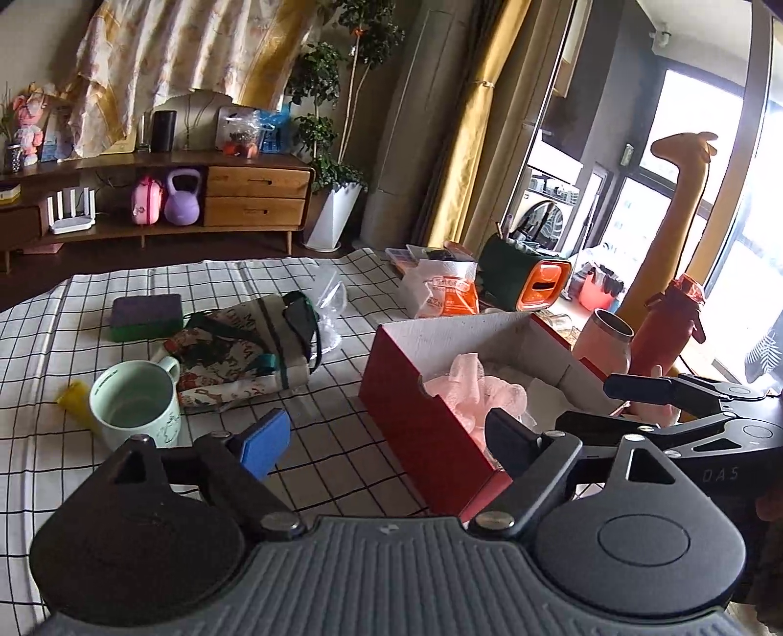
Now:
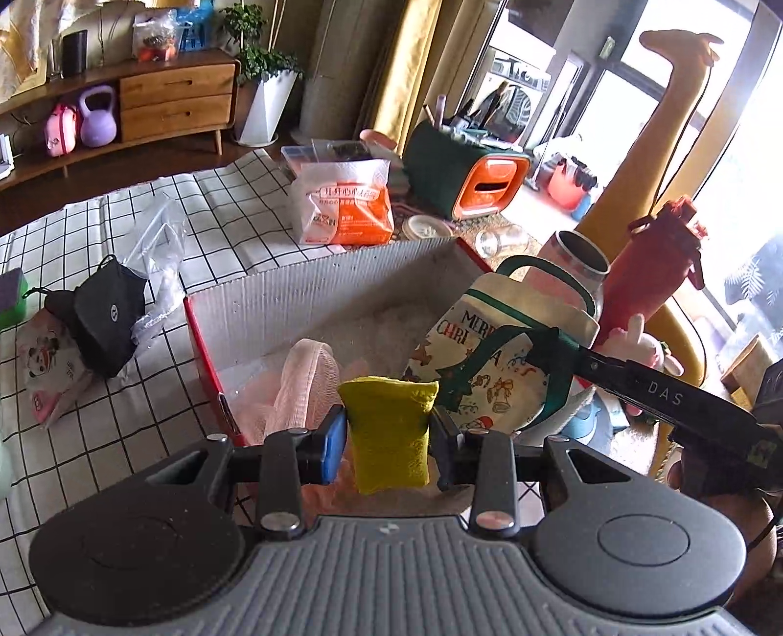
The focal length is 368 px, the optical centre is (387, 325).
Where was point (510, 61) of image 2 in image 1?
[544, 178]
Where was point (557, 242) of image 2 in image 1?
[596, 318]
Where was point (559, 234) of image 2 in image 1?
[597, 312]
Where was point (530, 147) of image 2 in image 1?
[564, 258]
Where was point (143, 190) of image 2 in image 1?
[275, 264]
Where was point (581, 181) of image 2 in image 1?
[609, 288]
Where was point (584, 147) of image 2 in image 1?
[610, 254]
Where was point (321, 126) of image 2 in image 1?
[380, 239]
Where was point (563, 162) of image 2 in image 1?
[592, 271]
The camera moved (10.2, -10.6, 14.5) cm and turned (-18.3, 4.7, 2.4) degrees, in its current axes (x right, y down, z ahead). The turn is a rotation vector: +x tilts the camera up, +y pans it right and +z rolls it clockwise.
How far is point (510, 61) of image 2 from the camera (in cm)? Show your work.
In image 1: (544, 178)
Lens distortion: too large to triangulate
Depth ≈ 149.7 cm
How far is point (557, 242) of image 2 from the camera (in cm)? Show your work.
In image 1: (596, 318)
Lens distortion: too large to triangulate
Depth ≈ 40.0 cm
